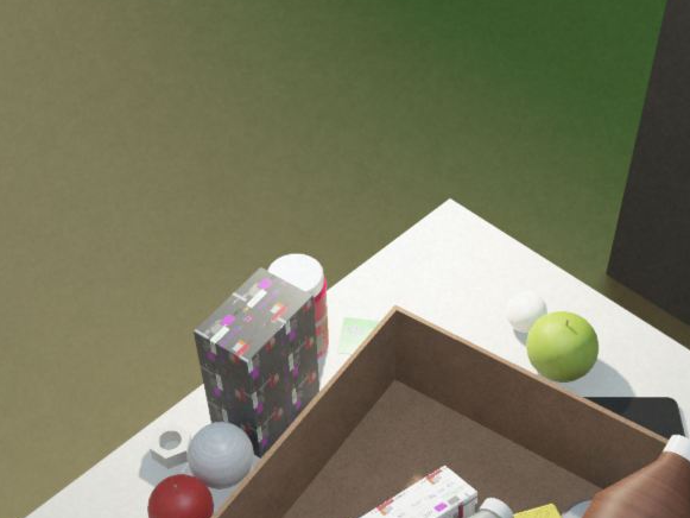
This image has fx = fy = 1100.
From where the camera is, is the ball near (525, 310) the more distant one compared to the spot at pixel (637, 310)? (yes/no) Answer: no
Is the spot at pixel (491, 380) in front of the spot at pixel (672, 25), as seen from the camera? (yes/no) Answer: yes
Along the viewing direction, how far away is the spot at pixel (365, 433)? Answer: It's about 45.6 in away.
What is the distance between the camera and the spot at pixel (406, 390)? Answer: The spot at pixel (406, 390) sits about 47.0 in away.
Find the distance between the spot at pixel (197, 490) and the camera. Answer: Approximately 41.5 in.
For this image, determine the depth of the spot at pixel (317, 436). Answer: That's 42.5 in.
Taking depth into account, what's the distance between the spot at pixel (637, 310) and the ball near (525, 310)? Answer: They're about 49.1 in apart.
